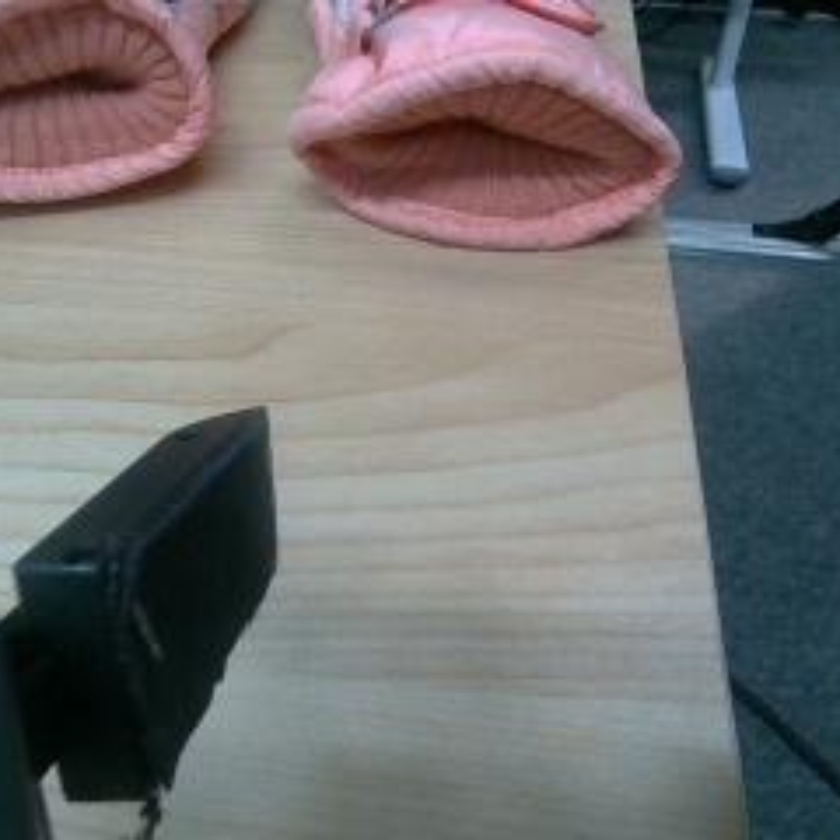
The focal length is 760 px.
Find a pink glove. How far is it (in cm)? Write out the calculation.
Location: (477, 131)
Opposite edges: (292, 124), (659, 124)
Size in the image = 659 - 292 = 367 px
Actual size ≈ 9.3 cm
Depth = focal length * actual size / size in the image = 760 * 9.3 / 367 = 19.3 cm
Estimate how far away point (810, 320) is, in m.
1.15
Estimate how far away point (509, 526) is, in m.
0.14
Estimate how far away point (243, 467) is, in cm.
8.8
